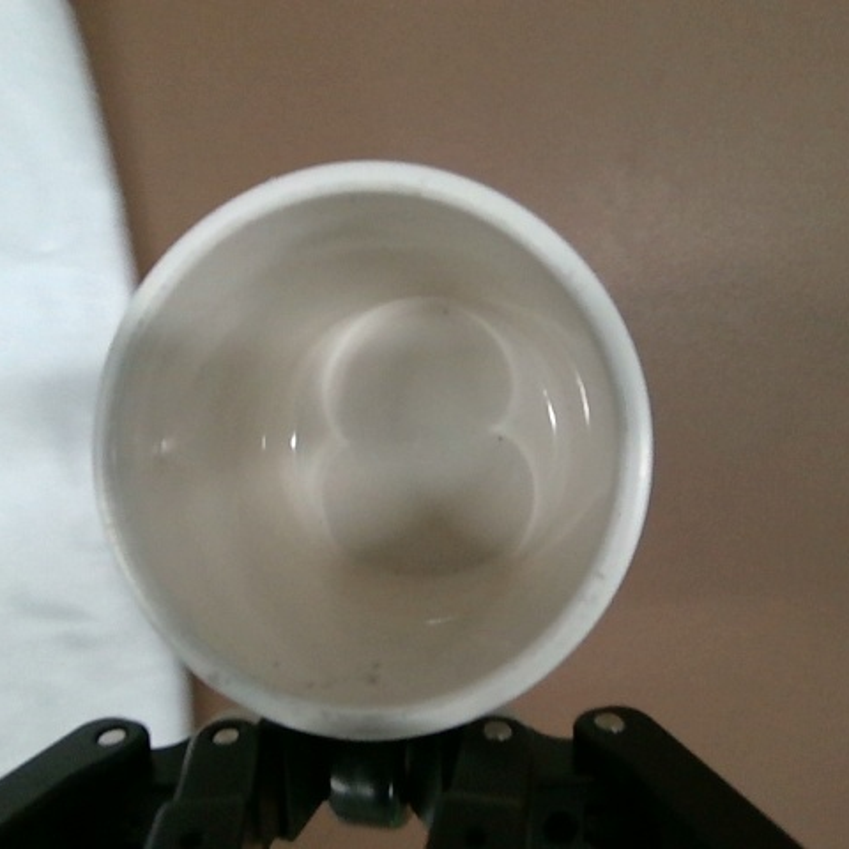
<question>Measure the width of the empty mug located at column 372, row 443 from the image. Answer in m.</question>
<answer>Probably around 0.09m.</answer>
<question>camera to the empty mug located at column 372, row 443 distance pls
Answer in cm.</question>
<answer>I'd say 21cm.</answer>
